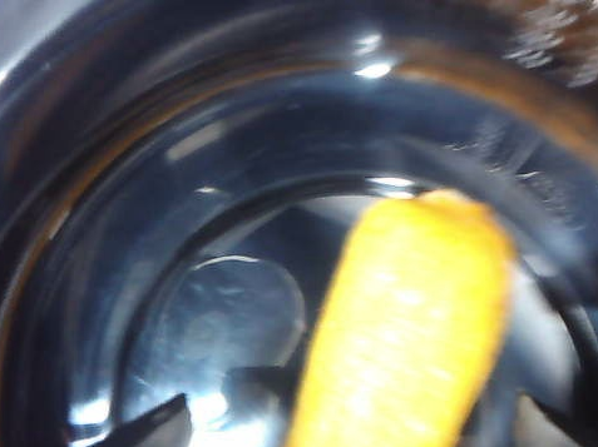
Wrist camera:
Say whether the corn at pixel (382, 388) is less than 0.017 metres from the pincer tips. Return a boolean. False
